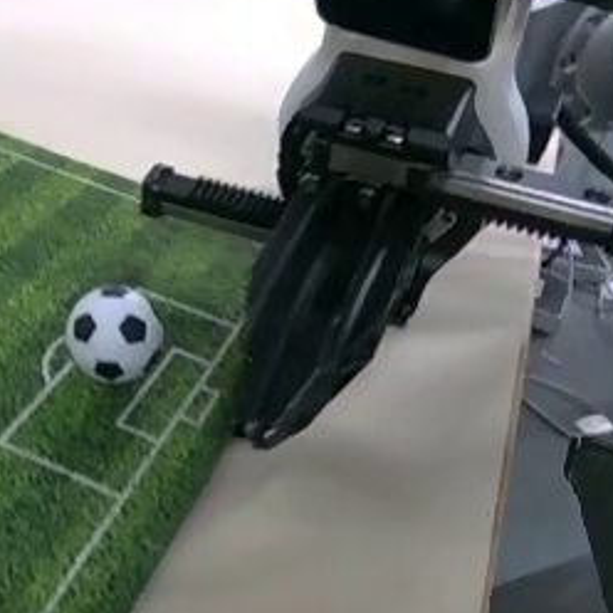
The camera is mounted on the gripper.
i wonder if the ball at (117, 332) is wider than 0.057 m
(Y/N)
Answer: N
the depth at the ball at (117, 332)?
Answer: About 9.1 in
